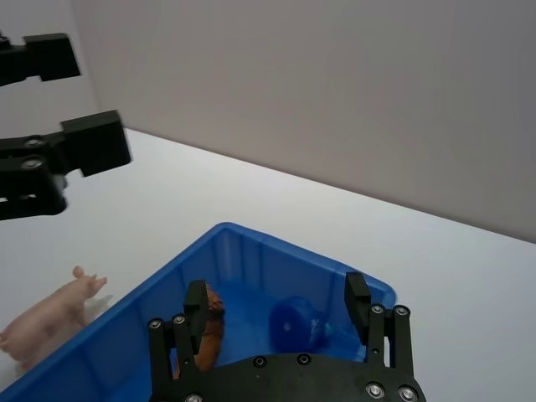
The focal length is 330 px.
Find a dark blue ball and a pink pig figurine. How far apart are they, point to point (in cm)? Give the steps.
Dark blue ball: at (293, 326), depth ≈ 27.1 cm
Pink pig figurine: at (50, 315), depth ≈ 27.4 cm
Difference across the image ≈ 20.4 cm
Depth difference = 27.4 - 27.1 = 0.3 cm
Straight-line distance = sqrt(difference across the image^2 + depth difference^2) = sqrt(20.4^2 + 0.3^2) = 20.4 cm
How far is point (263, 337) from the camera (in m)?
0.301
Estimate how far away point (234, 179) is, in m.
0.550
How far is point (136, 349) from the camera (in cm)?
26.6
